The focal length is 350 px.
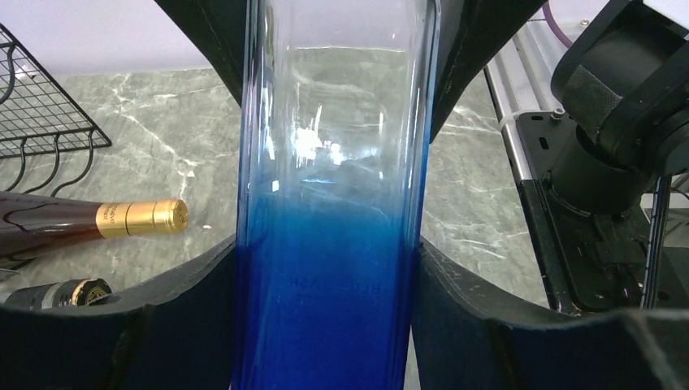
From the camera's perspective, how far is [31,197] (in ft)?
0.952

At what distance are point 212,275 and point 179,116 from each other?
1.285ft

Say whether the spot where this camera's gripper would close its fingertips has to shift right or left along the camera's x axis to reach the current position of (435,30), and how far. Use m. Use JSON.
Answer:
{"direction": "right", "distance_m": 0.033}

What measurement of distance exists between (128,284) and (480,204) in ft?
1.013

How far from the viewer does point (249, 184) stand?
0.357ft

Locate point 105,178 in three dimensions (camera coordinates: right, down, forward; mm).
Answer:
(-258, -20, 376)

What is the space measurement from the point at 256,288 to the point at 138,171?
13.30 inches

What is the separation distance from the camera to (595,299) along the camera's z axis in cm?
24.0

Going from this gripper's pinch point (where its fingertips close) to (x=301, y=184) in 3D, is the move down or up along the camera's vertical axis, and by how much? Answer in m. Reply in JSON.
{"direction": "up", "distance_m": 0.021}

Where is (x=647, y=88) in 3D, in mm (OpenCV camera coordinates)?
(155, -56, 177)

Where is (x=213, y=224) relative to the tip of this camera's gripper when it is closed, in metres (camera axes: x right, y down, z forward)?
(-0.114, 0.008, 0.172)

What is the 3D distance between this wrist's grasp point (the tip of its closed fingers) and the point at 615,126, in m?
0.173

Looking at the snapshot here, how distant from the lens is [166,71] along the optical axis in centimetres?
49.5

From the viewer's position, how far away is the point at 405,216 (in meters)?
0.108

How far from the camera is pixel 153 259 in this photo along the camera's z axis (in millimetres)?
306

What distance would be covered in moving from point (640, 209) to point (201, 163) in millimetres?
399

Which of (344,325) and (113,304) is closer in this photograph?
(113,304)

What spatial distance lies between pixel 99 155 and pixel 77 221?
152mm

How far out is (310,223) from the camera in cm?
10.6

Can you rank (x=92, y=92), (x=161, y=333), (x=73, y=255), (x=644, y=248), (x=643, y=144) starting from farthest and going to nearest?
1. (x=92, y=92)
2. (x=73, y=255)
3. (x=644, y=248)
4. (x=643, y=144)
5. (x=161, y=333)

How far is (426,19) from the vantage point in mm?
102

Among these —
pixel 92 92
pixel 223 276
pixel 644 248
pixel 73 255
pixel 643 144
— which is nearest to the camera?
pixel 223 276

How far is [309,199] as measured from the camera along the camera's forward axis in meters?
0.106

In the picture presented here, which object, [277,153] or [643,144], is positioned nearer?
[277,153]

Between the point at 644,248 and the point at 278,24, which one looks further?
the point at 644,248

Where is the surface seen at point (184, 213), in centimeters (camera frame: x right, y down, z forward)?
(-13.4, 1.4, 29.4)

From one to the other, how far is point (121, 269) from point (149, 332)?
0.956ft
